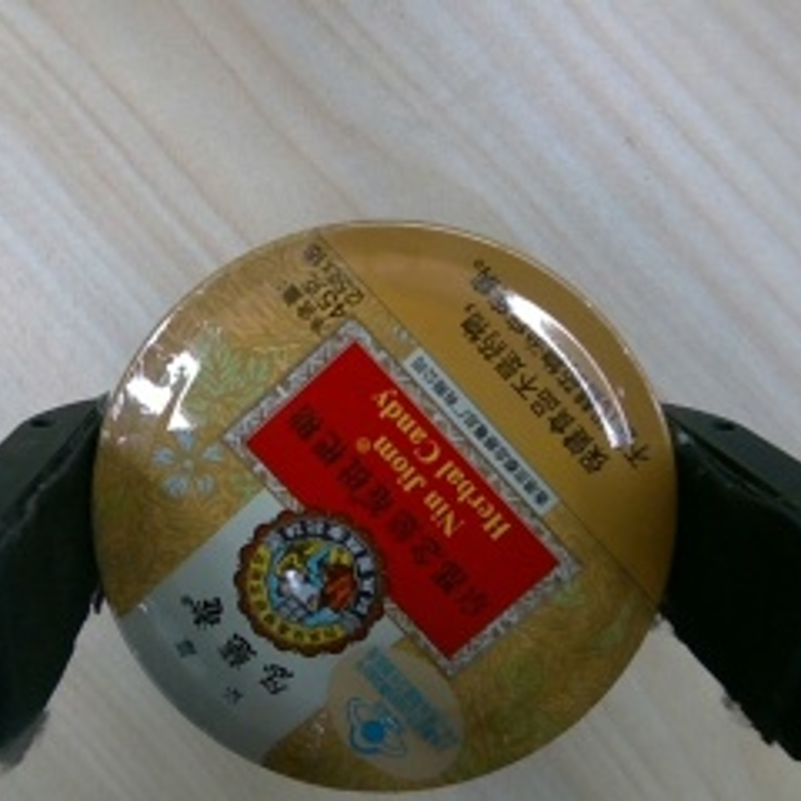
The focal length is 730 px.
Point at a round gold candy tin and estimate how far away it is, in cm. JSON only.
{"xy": [385, 462], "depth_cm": 7.3}
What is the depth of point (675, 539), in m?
0.08
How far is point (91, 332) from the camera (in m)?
0.14
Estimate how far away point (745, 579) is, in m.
0.07
